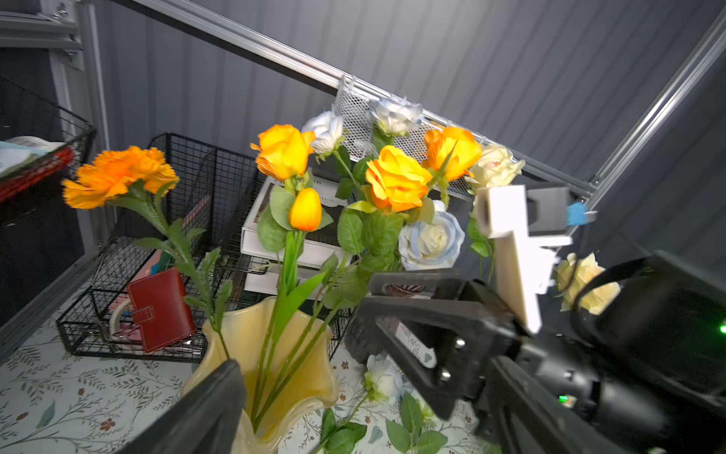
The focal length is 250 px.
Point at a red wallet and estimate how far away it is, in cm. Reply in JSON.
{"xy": [161, 311], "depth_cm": 39.3}
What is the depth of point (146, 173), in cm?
21.3
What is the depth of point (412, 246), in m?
0.285
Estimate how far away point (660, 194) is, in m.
0.595
